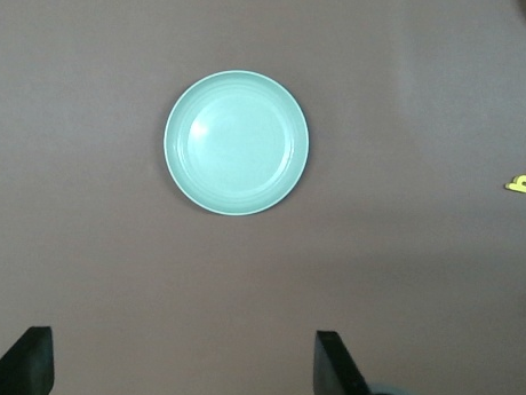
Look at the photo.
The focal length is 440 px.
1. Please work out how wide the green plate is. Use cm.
20.1 cm
